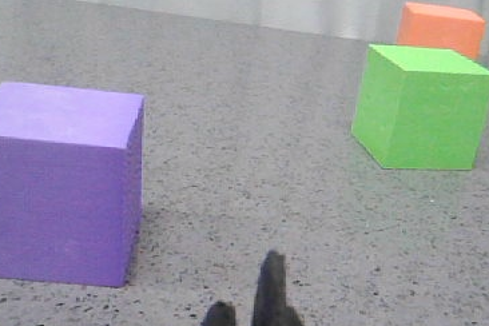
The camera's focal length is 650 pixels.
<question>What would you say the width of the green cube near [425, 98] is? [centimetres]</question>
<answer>8.0</answer>
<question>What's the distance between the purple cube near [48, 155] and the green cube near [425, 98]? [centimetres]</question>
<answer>23.4</answer>
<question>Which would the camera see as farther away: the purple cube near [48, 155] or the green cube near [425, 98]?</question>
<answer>green cube</answer>
